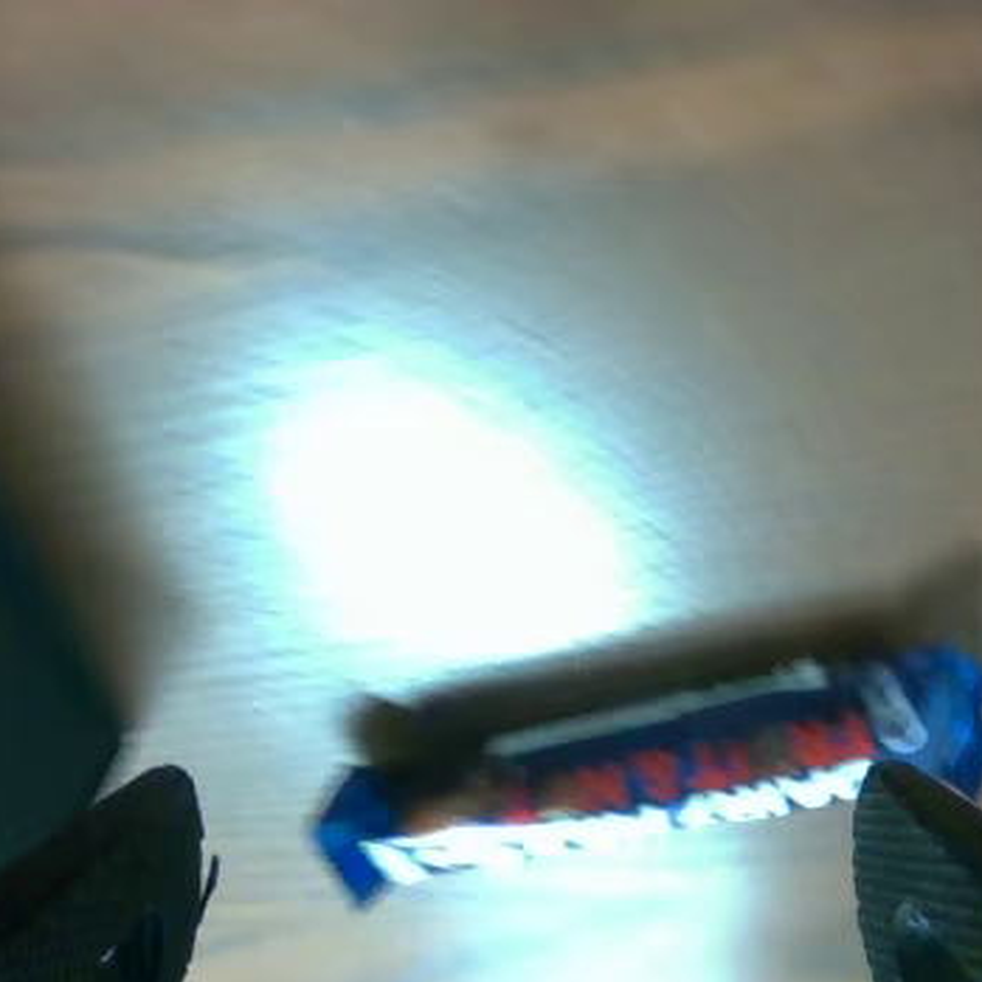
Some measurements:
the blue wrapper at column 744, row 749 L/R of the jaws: right
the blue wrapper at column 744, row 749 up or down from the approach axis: down
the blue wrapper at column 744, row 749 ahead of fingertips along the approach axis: 7 cm
